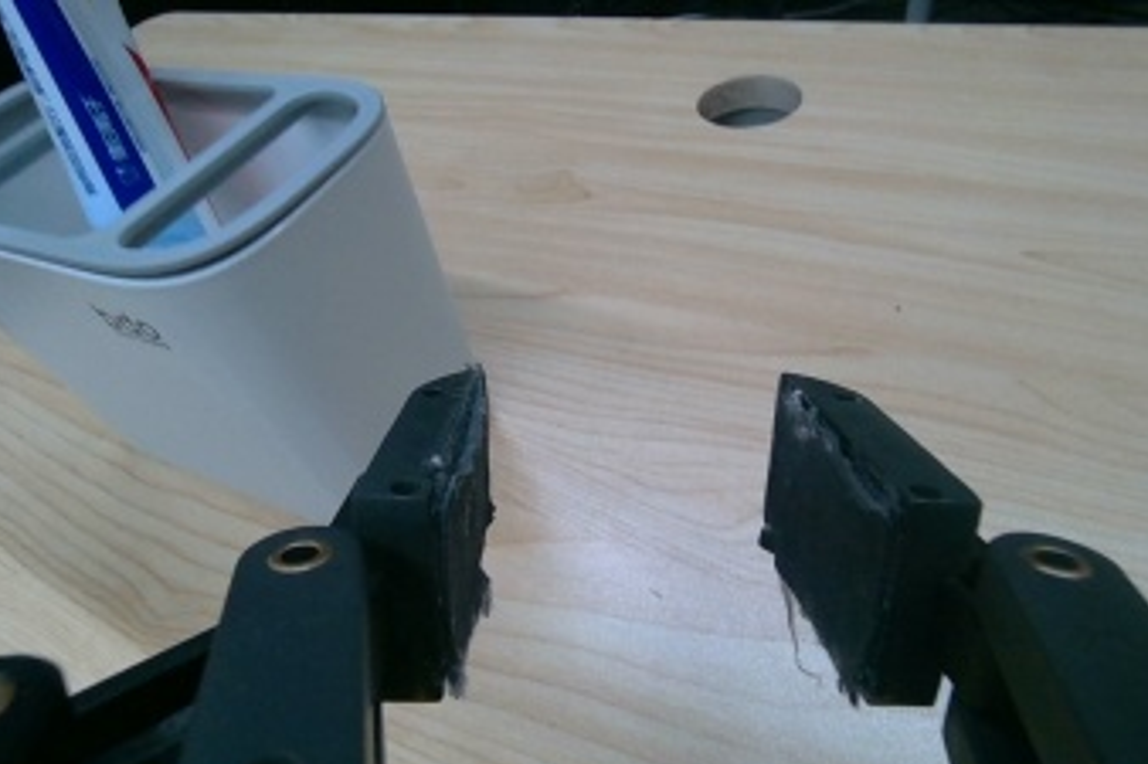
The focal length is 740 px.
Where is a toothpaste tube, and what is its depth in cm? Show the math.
Position in the image: (69, 35)
Endpoints: (45, 115), (144, 72)
Span in the image = sqrt((144 - 45)**2 + (115 - 72)**2) = 108 px
Physical span ~ 2.8 cm
Depth = focal length * physical span / span in the image = 740 * 2.8 / 108 = 19.2 cm
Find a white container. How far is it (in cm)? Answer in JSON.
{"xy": [249, 344], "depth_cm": 16.2}
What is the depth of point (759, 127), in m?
0.340
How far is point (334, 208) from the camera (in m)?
0.162
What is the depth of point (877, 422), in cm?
8.4
